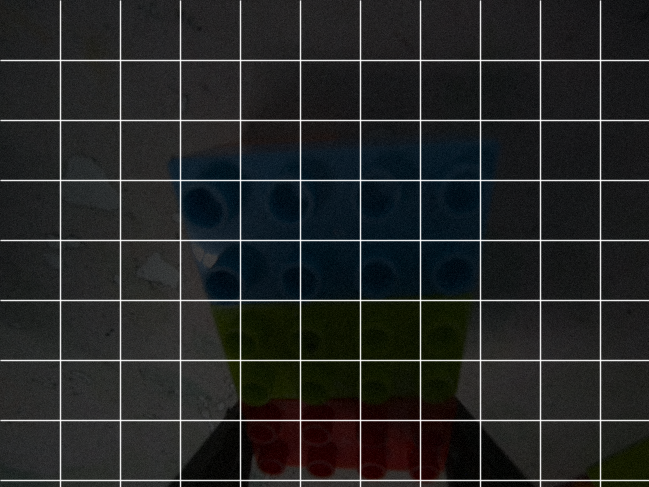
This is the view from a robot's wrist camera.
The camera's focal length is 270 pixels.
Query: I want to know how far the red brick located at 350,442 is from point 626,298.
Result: Roughly 11.6 centimetres in a straight line.
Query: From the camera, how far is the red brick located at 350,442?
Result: It's about 8.0 centimetres away.
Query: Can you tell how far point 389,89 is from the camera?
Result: Its depth is about 8.1 centimetres.
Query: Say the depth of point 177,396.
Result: Roughly 14.1 centimetres.
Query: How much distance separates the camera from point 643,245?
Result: I'd estimate 9.0 centimetres.
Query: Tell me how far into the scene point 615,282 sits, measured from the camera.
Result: Roughly 9.6 centimetres.
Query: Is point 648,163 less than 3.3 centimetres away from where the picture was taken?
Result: no
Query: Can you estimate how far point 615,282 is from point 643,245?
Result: About 1.5 centimetres.
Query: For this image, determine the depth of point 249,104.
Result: Roughly 8.7 centimetres.
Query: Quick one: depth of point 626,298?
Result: It's roughly 9.8 centimetres from the lens.
